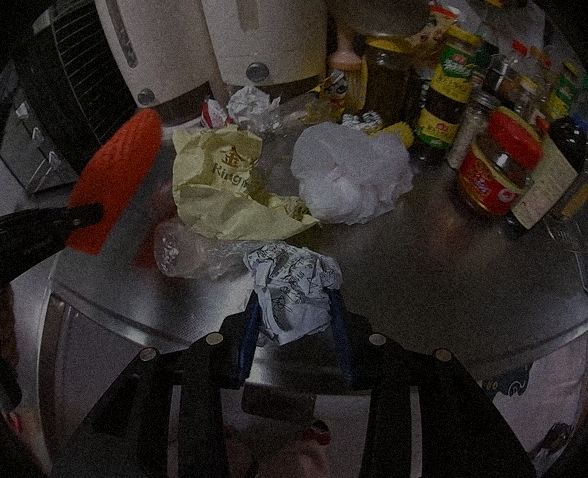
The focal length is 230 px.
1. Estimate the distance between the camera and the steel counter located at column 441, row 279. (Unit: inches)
Maybe 6.8in.
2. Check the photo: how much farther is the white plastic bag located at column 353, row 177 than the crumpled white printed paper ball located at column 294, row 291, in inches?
2.2in more distance.
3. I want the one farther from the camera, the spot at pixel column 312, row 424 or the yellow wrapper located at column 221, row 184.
It would be the spot at pixel column 312, row 424.
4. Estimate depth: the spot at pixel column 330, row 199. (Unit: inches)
Approximately 6.6in.
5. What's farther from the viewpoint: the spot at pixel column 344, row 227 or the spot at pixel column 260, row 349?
The spot at pixel column 344, row 227 is farther.
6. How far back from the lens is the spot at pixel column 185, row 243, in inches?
About 6.4in from the camera.
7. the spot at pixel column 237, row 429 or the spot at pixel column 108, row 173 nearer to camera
Should be the spot at pixel column 108, row 173.
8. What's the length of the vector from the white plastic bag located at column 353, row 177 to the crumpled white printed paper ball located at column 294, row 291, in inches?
About 4.0in.
